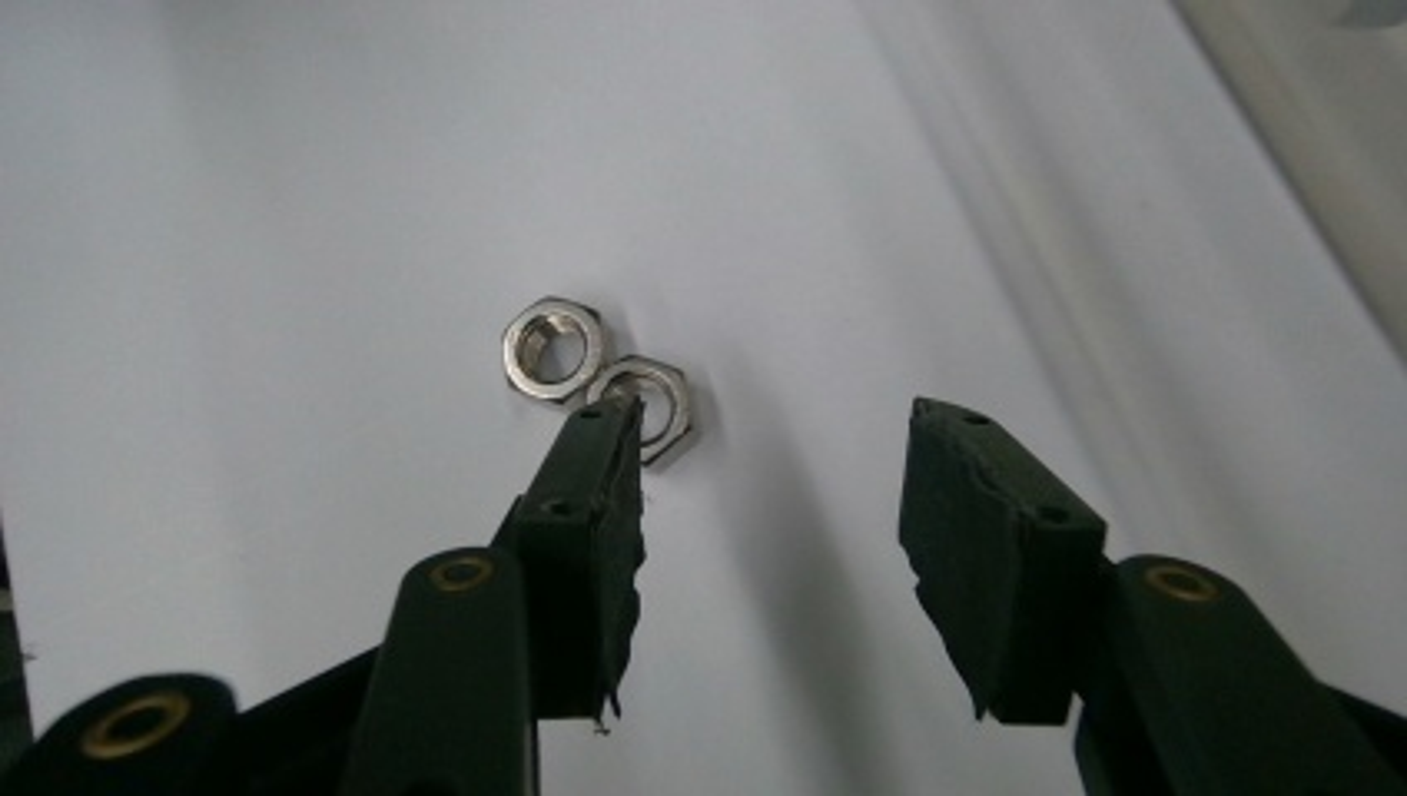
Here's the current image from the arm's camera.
- How wide is the silver steel hex nut located at (555, 320), for grasping purposes? [inches]
- 0.9in
- Looking at this photo, what's the depth of the silver steel hex nut located at (555, 320)? [inches]
- 6.3in
